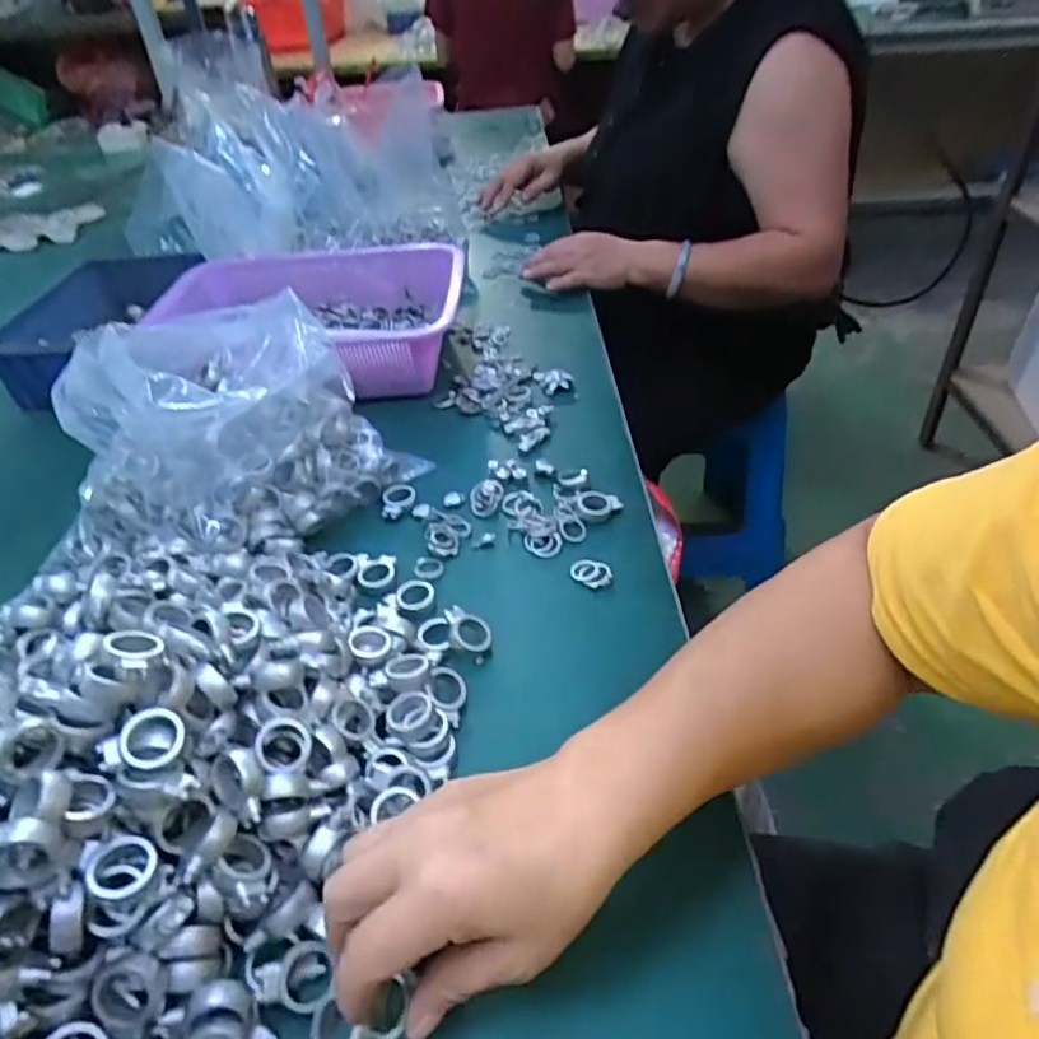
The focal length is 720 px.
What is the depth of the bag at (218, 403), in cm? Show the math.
Opposite edges: (83, 528), (428, 463)
Actual size ≈ 25.9 cm
Apparent size = √((428 - 83)² + (528 - 463)²) = 351 px
Distance = focal length · actual size / apparent size = 720 · 25.9 / 351 = 53.1 cm
